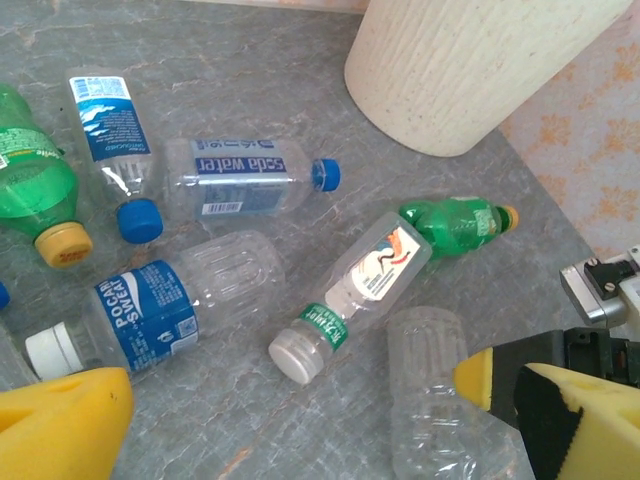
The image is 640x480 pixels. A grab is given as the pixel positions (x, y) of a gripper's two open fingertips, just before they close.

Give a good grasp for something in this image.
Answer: [[316, 263], [383, 330]]

